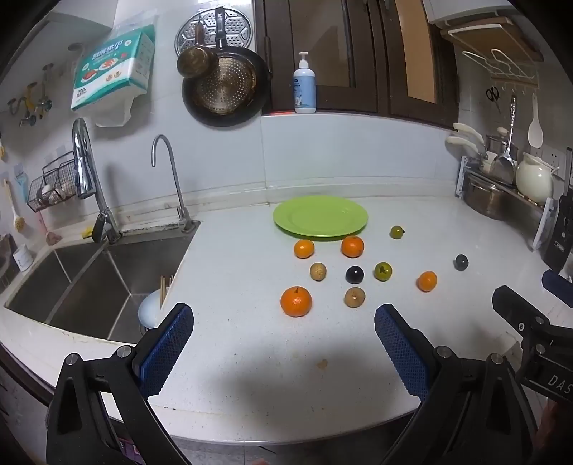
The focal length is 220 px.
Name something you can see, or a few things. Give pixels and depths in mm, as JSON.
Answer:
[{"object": "brownish fruit", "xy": [355, 297], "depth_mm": 271}, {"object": "counter", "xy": [233, 258], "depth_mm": 401}, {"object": "green plate", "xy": [287, 215], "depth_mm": 517}]

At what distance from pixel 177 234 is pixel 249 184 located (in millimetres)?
242

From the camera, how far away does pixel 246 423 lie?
0.157 meters

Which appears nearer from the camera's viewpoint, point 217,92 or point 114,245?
point 217,92

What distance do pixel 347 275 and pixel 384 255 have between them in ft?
0.355

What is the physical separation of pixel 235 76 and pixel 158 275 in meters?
0.582

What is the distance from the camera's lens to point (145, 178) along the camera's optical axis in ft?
1.802

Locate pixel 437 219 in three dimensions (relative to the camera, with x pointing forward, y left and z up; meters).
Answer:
(0.490, -0.417, 0.062)

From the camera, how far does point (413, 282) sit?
30.9 centimetres

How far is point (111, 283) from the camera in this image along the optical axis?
1.690 ft

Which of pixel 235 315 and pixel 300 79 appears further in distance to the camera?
pixel 300 79

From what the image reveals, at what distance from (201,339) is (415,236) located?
45.9 cm

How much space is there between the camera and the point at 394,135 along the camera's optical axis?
1.787 ft

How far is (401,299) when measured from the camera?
0.923 ft

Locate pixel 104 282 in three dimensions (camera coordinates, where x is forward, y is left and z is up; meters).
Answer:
(0.486, 0.533, -0.119)

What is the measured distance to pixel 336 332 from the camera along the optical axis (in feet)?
0.819

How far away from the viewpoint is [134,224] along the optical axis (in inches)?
23.20

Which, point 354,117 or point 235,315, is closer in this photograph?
point 235,315
